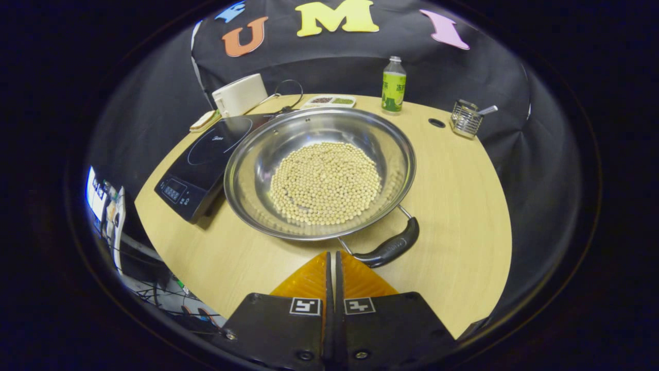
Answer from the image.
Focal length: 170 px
### What's the z-distance of the spot at pixel column 231, row 90 from the camera?
(1) 315.7 centimeters
(2) 81.3 centimeters
(3) 160.2 centimeters
(4) 41.2 centimeters
4

### How far is the spot at pixel column 467, row 232 away from the spot at pixel column 270, row 121?
(1) 74.0 centimeters
(2) 21.7 centimeters
(3) 11.8 centimeters
(4) 40.1 centimeters
4

### Please report how much more distance separates the camera from the spot at pixel column 270, row 121 than from the spot at pixel column 438, row 199.
(1) 3.7 centimeters
(2) 5.3 centimeters
(3) 2.6 centimeters
1

### How far does the camera sit from the spot at pixel column 459, row 259?
(1) 8.3 centimeters
(2) 16.2 centimeters
(3) 4.3 centimeters
2

### Give me the depth of the spot at pixel column 322, row 229.
(1) 58.4 centimeters
(2) 34.1 centimeters
(3) 11.6 centimeters
(4) 19.9 centimeters
4

### Give the depth of the spot at pixel column 467, row 232 relative to the camera.
(1) 18.5 centimeters
(2) 4.6 centimeters
(3) 37.3 centimeters
(4) 9.2 centimeters
1

### Let me know the depth of the spot at pixel column 346, row 281.
(1) 9.5 centimeters
(2) 4.9 centimeters
(3) 18.4 centimeters
1

### Find the real distance, not the image one, between the spot at pixel column 231, row 90 and the spot at pixel column 438, row 199.
(1) 40.7 centimeters
(2) 23.4 centimeters
(3) 123.2 centimeters
(4) 70.8 centimeters
4

